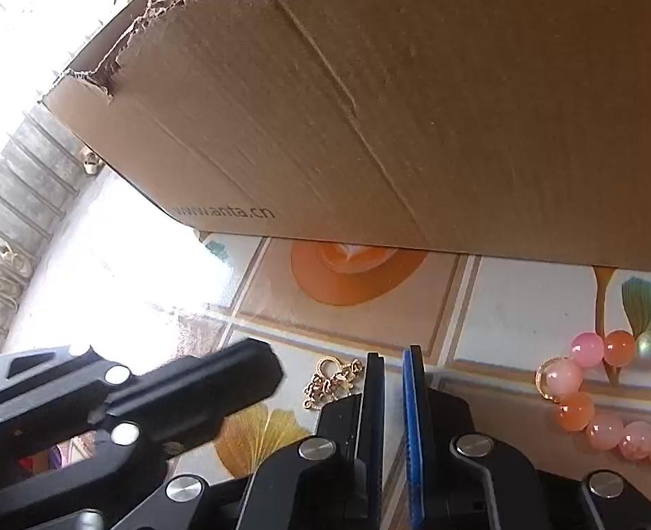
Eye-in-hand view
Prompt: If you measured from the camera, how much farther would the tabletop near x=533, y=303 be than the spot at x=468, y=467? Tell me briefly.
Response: About 45 millimetres.

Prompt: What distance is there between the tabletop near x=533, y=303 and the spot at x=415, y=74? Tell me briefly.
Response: Close to 77 millimetres.

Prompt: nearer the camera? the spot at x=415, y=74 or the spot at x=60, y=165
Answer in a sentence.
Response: The spot at x=415, y=74 is closer.

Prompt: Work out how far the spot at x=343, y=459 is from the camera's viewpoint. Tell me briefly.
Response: Maybe 79 millimetres.

